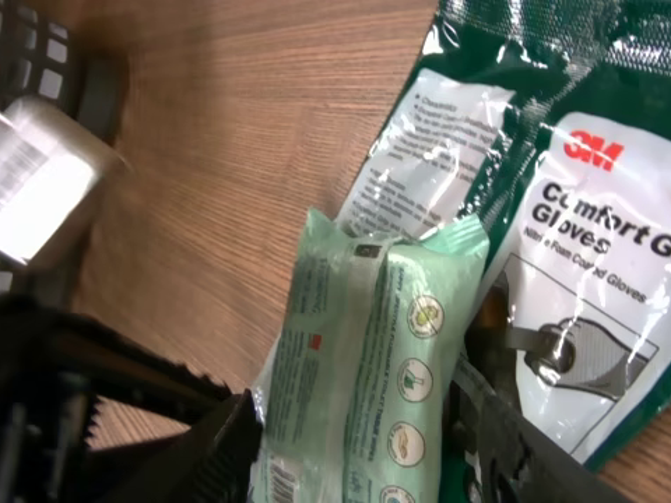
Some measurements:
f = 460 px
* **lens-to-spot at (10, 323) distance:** 148 mm.
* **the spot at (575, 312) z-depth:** 124 mm.
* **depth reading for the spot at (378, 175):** 183 mm.
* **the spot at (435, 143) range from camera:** 168 mm.
